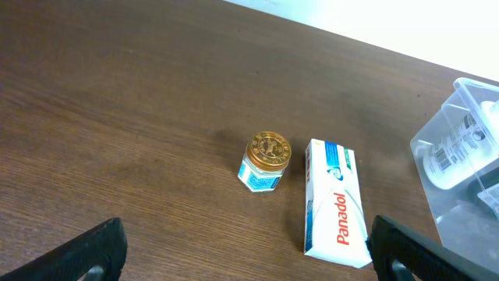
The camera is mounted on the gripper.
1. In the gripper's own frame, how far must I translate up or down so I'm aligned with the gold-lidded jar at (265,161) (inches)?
Move 1.5 in down.
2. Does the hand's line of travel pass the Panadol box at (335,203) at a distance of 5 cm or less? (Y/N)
N
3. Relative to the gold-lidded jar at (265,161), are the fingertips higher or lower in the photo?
In the photo, the fingertips appear lower than the gold-lidded jar at (265,161).
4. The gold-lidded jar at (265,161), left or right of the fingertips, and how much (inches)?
It's 0.5 in right.
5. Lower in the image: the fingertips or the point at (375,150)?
In the image, the fingertips appear lower than the point at (375,150).
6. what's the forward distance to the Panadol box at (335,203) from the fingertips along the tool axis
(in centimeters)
About 11.1 cm along the axis.
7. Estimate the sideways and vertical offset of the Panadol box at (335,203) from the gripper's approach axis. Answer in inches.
Shift 3.1 in right and 3.1 in down.
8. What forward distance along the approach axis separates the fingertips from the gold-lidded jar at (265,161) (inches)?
It's 4.6 in.
